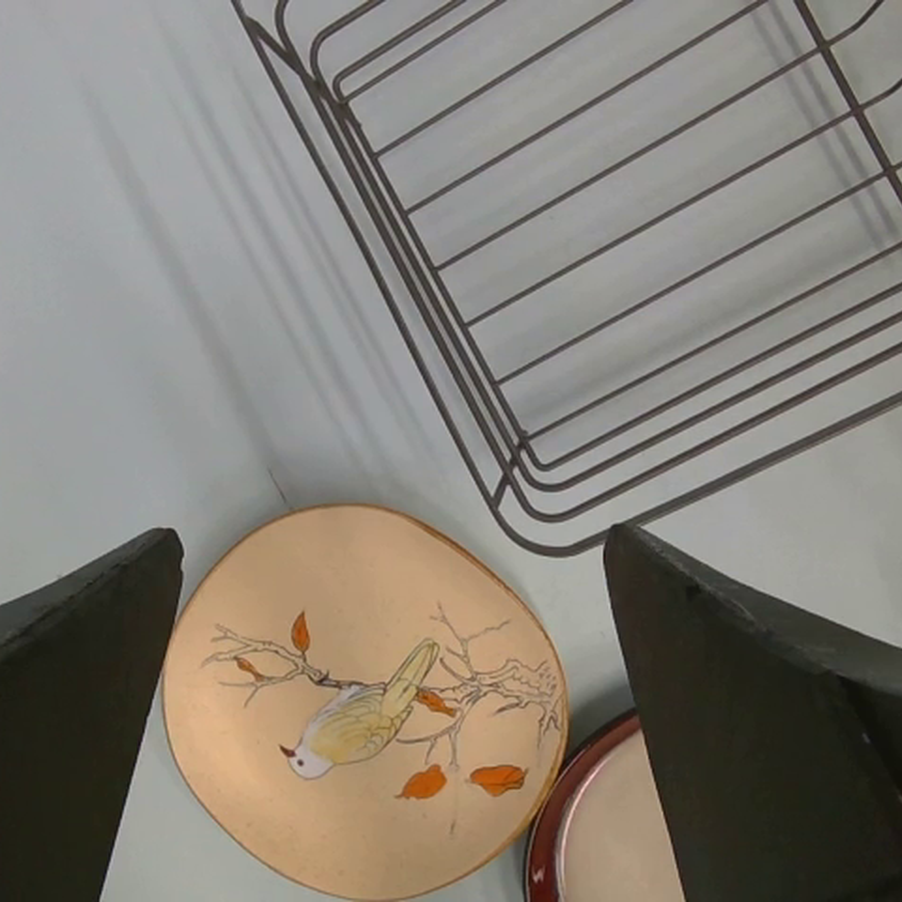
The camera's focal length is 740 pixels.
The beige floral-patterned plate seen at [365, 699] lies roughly 25.8 cm from the fingertips.
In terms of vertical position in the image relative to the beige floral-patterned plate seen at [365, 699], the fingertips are further up.
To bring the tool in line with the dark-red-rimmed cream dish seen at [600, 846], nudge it right.
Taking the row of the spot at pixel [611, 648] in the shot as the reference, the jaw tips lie above it.
